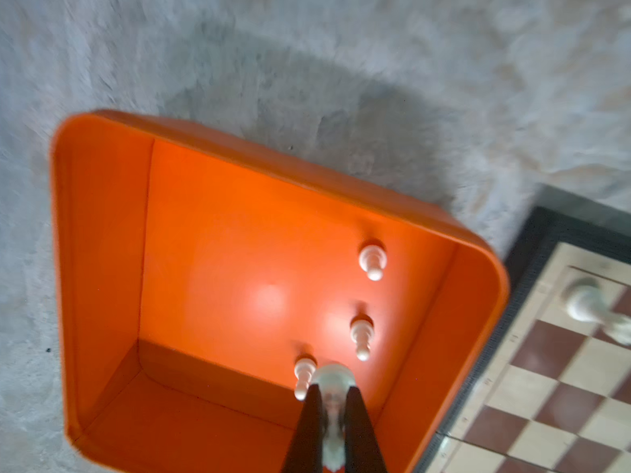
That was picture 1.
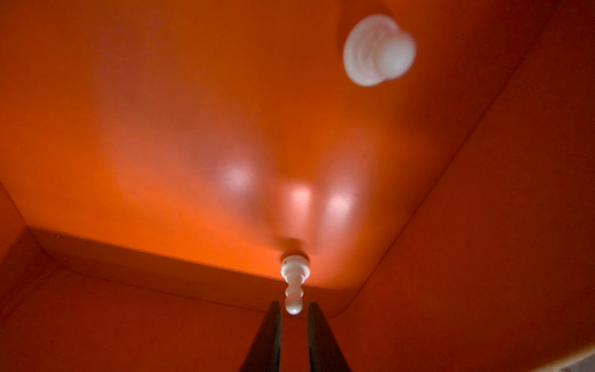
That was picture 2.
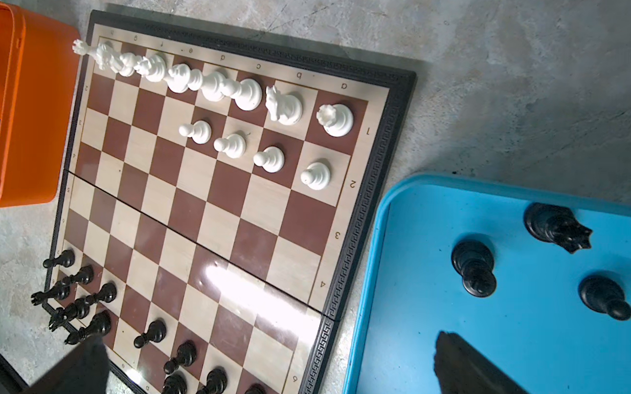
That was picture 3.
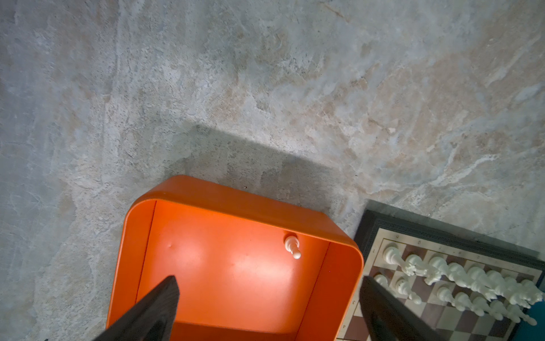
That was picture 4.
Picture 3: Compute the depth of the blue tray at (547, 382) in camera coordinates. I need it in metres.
around 0.194 meters
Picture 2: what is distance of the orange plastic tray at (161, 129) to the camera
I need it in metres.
around 0.078 meters
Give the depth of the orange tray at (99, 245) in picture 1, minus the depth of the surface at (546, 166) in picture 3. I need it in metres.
-0.043 meters
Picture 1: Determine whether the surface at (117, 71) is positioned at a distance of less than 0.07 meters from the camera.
no
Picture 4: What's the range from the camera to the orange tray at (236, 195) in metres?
around 0.173 meters
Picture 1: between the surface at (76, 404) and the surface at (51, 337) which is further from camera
the surface at (51, 337)
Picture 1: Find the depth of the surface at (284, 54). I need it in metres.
around 0.140 meters
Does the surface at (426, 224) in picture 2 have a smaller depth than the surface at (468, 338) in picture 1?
yes
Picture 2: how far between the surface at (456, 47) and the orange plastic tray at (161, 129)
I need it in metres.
around 0.099 meters
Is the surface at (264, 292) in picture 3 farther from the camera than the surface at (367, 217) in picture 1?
yes
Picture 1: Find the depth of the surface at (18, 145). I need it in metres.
around 0.177 meters
